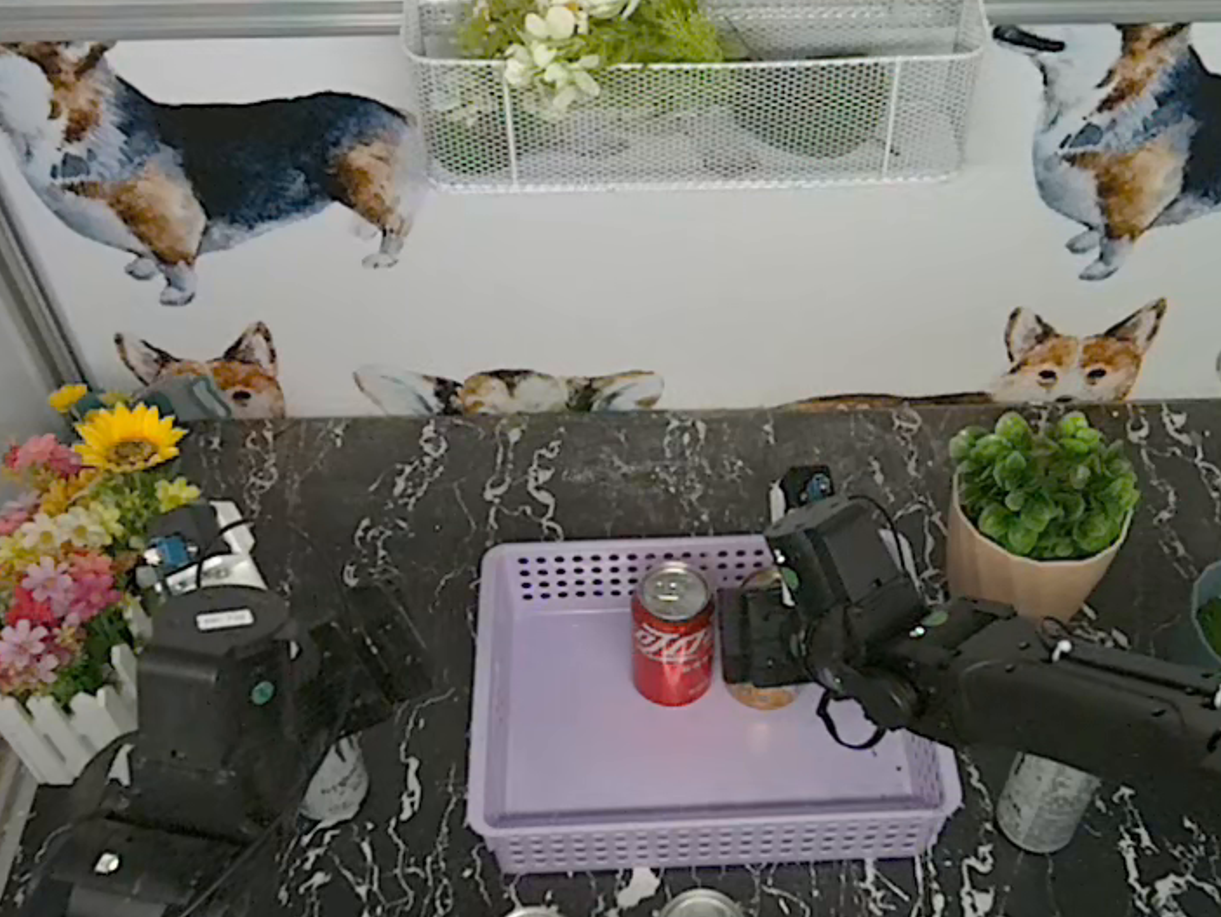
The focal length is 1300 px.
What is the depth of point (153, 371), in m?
1.230
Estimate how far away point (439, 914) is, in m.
0.927
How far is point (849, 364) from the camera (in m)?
1.252
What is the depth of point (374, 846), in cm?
96.1
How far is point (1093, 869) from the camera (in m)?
0.947
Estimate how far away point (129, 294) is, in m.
1.154
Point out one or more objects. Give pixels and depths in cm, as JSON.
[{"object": "white green artificial flower bunch", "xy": [545, 46], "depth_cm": 81.1}]
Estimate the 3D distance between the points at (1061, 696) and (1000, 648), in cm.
6.1
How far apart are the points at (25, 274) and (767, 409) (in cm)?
67.5
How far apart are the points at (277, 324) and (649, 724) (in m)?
0.518
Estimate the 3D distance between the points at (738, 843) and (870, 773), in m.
0.135
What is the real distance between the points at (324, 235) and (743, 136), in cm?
37.9
